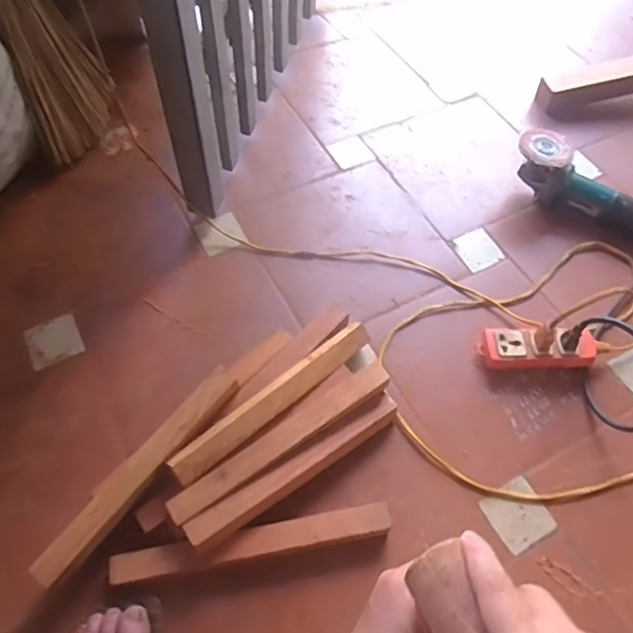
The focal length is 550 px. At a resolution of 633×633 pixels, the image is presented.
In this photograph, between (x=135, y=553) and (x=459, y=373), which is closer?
(x=135, y=553)

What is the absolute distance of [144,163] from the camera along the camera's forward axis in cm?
101.7

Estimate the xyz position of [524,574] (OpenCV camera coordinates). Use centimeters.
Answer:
(25.9, 32.0, 69.1)

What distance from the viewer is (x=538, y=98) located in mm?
1172

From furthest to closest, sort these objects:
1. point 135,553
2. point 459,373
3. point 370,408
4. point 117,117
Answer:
point 117,117
point 459,373
point 370,408
point 135,553

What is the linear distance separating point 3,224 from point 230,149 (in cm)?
40.0

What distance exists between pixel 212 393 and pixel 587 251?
0.69 m

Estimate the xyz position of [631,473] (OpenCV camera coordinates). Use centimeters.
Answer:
(43.0, 21.4, 75.5)

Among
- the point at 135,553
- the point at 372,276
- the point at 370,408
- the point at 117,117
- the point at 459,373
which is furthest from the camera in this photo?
the point at 117,117

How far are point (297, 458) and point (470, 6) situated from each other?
4.145 ft

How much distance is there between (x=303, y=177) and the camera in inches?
40.82

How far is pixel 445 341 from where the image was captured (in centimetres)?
85.9

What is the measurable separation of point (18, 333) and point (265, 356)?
1.338 ft

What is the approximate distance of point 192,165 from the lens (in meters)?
0.84

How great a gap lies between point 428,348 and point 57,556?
56.1 centimetres

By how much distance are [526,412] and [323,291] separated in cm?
35.8

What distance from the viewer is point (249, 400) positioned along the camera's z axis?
75.5 centimetres

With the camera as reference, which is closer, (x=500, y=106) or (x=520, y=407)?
(x=520, y=407)

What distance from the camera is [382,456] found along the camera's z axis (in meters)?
0.76

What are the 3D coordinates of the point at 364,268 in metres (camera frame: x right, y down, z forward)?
(0.083, -0.082, 0.933)

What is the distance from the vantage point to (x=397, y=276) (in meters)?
0.93

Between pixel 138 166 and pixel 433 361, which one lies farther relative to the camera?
pixel 138 166

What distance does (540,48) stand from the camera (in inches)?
52.71
